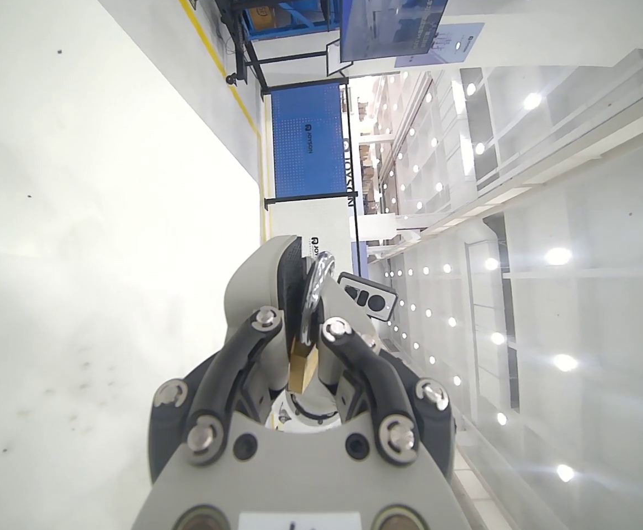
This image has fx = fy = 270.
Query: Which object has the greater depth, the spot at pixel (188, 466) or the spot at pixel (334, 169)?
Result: The spot at pixel (334, 169), I'd say.
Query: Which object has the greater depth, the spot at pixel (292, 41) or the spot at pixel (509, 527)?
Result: The spot at pixel (509, 527), I'd say.
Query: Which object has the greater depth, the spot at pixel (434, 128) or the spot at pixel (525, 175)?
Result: The spot at pixel (434, 128), I'd say.
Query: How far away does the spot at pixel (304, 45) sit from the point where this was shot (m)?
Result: Maybe 2.85 m.
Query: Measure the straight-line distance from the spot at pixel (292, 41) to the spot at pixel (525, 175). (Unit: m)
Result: ~3.90 m
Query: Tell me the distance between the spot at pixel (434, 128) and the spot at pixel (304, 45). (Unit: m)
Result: 3.84 m
